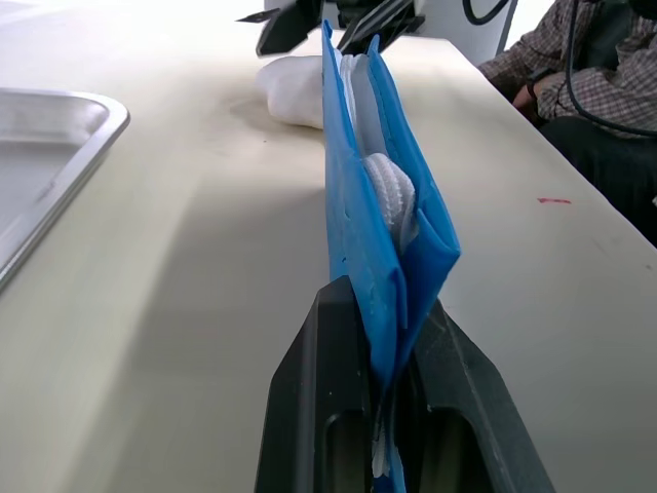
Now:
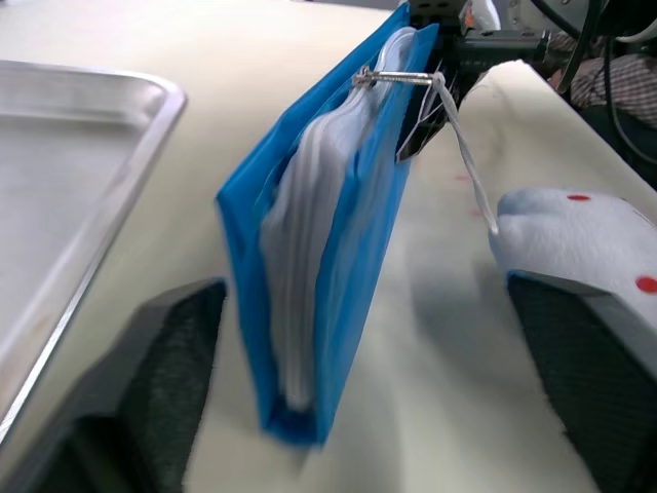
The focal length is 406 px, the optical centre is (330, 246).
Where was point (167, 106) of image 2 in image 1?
[108, 122]
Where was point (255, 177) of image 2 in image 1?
moved
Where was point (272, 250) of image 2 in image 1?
moved
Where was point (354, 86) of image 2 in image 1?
moved
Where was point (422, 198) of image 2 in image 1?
hidden
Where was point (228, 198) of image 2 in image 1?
moved
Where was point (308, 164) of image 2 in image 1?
moved
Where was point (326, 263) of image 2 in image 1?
moved
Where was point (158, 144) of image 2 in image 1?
[92, 160]
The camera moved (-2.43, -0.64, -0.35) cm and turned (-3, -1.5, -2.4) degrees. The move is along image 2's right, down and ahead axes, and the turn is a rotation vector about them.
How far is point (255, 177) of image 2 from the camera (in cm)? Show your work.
Same point in image 1: it moved, so can't triangulate
Estimated depth: about 8.1 cm
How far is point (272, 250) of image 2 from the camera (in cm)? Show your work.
Same point in image 1: it moved, so can't triangulate
Estimated depth: about 8.7 cm
